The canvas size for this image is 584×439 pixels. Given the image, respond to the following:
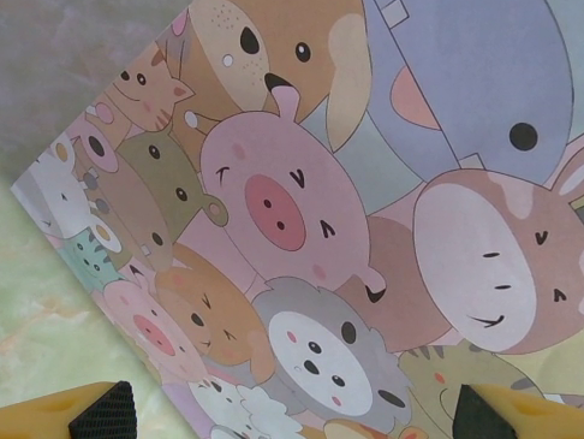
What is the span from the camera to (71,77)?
0.955 feet

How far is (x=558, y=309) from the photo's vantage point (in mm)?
104

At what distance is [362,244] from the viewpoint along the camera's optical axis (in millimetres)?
131

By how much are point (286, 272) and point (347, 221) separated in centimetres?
3.5

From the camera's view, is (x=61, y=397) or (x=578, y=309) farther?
(x=578, y=309)

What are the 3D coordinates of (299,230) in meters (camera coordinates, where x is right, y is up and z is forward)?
(0.002, -0.003, 0.142)

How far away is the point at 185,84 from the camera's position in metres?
0.139

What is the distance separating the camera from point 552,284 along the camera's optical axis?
10.3cm

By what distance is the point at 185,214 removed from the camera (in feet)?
0.556

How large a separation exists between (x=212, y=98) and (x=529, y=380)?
0.113 m

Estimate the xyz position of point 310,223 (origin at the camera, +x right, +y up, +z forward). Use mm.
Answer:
(5, -1, 139)

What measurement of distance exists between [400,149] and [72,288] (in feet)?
0.725

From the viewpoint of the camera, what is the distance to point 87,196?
20.4 cm

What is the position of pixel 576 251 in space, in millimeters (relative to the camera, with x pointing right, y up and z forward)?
(59, -7, 98)

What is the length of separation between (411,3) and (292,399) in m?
0.163

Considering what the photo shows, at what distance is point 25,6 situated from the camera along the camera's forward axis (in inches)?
11.13

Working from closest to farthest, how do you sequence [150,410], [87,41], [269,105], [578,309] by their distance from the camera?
[578,309]
[269,105]
[150,410]
[87,41]

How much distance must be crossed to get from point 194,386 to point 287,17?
0.667 feet

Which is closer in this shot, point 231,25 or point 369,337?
point 231,25

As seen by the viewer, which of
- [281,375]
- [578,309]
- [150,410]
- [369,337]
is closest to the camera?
[578,309]

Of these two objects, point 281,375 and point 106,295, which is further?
point 106,295

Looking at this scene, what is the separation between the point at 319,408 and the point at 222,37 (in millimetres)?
145

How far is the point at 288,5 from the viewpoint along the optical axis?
109 mm
